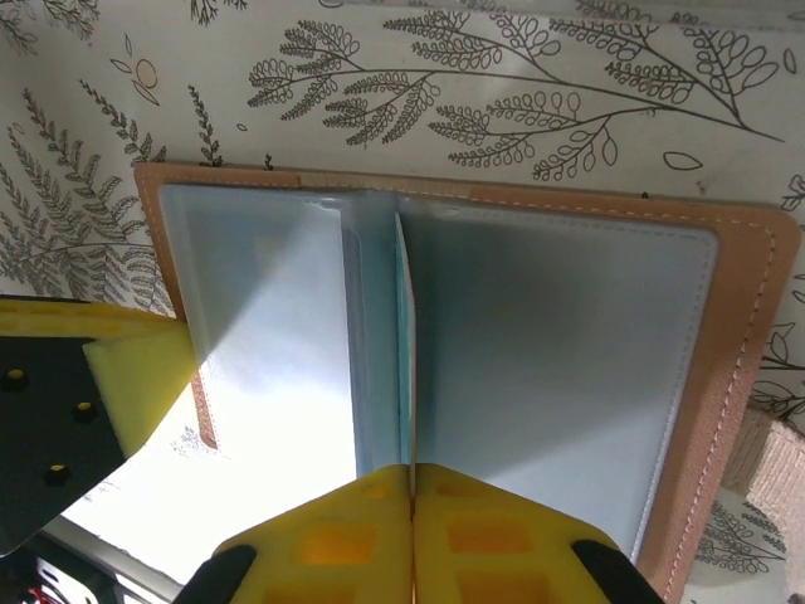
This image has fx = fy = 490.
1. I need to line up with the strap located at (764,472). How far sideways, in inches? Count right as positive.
2.9
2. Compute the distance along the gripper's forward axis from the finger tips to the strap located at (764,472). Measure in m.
0.008
